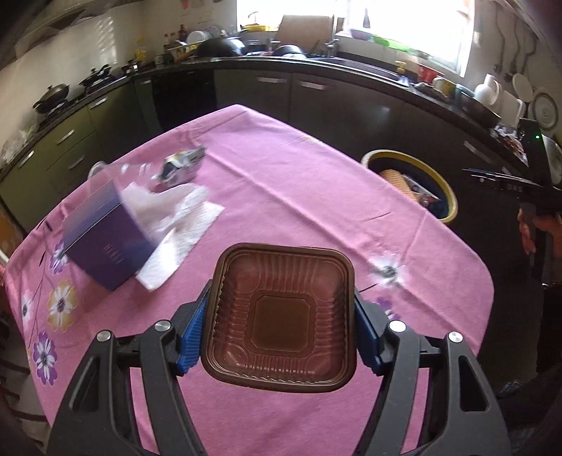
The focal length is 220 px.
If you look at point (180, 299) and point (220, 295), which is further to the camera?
point (180, 299)

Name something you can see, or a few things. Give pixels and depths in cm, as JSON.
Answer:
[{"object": "brown tray", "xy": [281, 315], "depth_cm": 10.4}, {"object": "purple box", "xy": [102, 238], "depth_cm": 13.9}, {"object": "table", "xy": [299, 196], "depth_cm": 26.1}, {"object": "crumpled wrapper", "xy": [182, 166], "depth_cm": 24.7}]

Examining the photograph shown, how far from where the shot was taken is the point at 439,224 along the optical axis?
24.0 centimetres

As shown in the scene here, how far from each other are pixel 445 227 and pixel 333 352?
268 mm

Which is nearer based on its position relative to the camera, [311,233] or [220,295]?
[220,295]

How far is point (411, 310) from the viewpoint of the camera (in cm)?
17.1

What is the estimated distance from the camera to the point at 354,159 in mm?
757

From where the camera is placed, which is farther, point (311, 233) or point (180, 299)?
point (311, 233)

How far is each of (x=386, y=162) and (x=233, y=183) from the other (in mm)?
373

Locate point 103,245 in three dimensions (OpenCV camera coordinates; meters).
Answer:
(-0.153, 0.014, 0.142)

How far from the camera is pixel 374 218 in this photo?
0.798ft

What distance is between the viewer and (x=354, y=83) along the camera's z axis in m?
0.55

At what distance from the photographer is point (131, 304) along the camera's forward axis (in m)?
0.17

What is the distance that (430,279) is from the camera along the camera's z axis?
7.50 inches

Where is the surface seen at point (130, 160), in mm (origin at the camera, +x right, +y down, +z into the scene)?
(-249, -116, 285)

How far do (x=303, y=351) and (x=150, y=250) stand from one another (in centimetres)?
17.6

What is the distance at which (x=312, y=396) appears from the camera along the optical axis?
0.419 ft

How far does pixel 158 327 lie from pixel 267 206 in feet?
0.64
